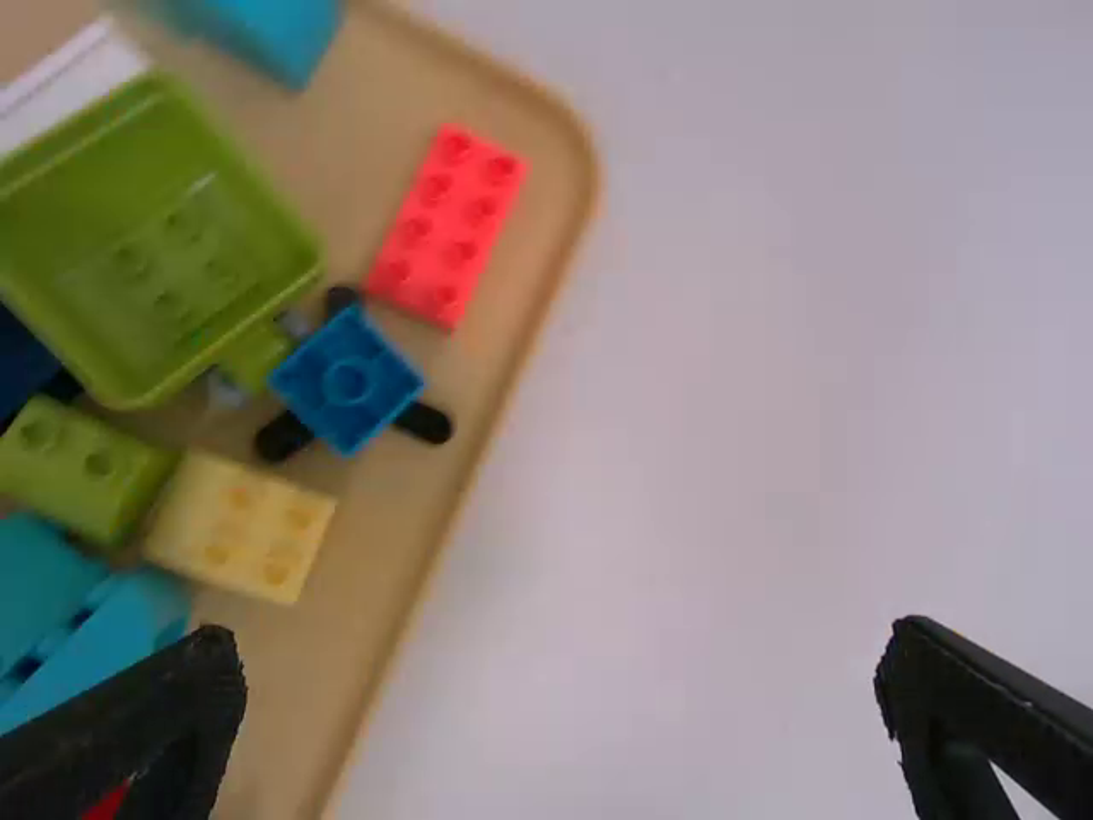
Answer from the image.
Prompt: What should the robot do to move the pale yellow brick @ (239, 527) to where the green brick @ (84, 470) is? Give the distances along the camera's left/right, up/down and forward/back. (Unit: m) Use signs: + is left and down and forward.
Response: 0.031, -0.017, -0.018

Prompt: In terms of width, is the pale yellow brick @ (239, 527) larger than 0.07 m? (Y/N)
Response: N.

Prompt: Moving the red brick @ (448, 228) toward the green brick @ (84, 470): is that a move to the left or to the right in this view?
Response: left

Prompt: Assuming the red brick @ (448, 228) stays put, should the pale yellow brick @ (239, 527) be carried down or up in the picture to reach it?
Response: up

